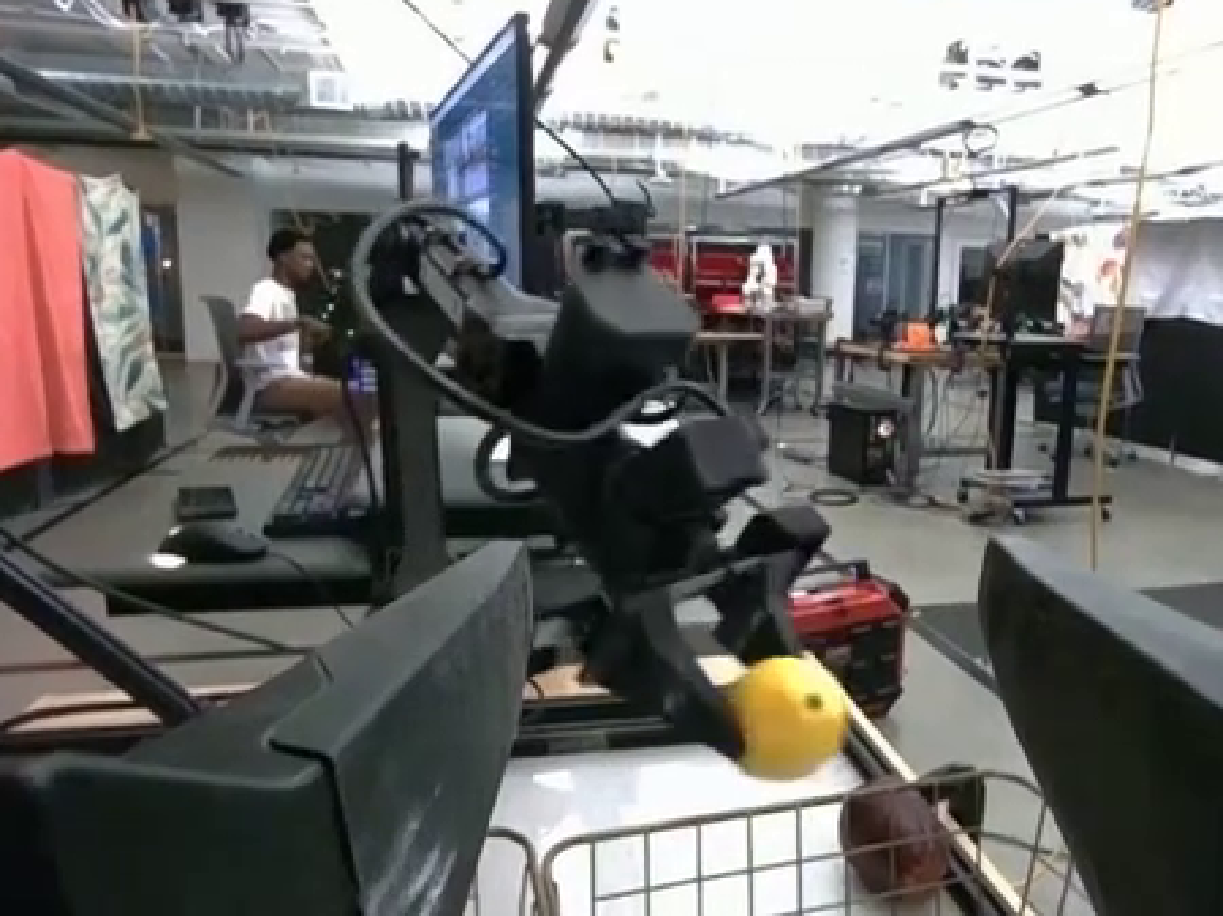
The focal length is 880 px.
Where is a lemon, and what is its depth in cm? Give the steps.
Location: (786, 697)
Opposite edges: (780, 660), (800, 775)
Size in pixels = √((800 - 780)² + (775 - 660)²) = 117 px
Real size ≈ 5.1 cm
Depth = focal length · real size / size in pixels = 880 · 5.1 / 117 = 38.4 cm
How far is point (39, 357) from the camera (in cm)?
423.4
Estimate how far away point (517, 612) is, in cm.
9.8
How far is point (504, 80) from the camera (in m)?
1.064
